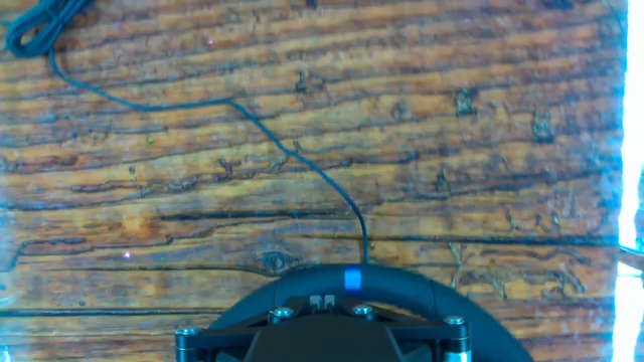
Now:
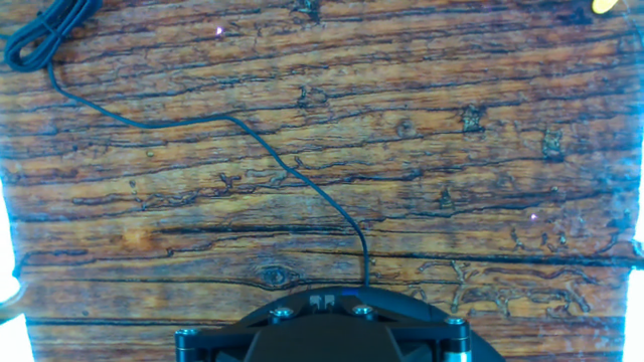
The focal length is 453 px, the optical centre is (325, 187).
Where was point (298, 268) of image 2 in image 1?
[298, 254]
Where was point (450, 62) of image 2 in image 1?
[442, 47]
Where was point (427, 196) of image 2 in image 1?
[423, 179]
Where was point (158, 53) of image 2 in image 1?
[159, 40]
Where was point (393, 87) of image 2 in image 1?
[389, 72]
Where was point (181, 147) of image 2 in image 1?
[181, 133]
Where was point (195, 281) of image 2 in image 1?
[195, 268]
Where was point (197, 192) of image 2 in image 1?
[197, 178]
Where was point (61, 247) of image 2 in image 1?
[59, 236]
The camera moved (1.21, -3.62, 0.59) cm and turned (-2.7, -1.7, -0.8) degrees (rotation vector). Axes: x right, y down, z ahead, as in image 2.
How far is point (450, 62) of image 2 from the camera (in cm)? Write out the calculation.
Same point in image 1: (442, 47)
Lens distortion: small
Without the rotation = (442, 47) rotated by (2.7, 1.7, 0.8) degrees = (461, 24)
Disparity in y = 24 − 62 = -38 px
Pixels from centre = 24 − 187 = -163 px
Depth = (focal length × move down − pixels from centre × move ahead) ÷ disparity = (453 × (-3.62) − (-163) × 0.59) ÷ (-38) = (-1639.86 − (-96.17)) ÷ (-38) = -1543.69 ÷ (-38) = 40.6 cm
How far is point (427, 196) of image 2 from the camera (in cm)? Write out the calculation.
Same point in image 1: (423, 179)
Lens distortion: small
Without the rotation = (423, 179) rotated by (2.7, 1.7, 0.8) degrees = (438, 159)
Disparity in y = 159 − 196 = -37 px
Pixels from centre = 159 − 187 = -28 px
Depth = (focal length × move down − pixels from centre × move ahead) ÷ disparity = (453 × (-3.62) − (-28) × 0.59) ÷ (-37) = (-1639.86 − (-16.52)) ÷ (-37) = -1623.34 ÷ (-37) = 43.9 cm
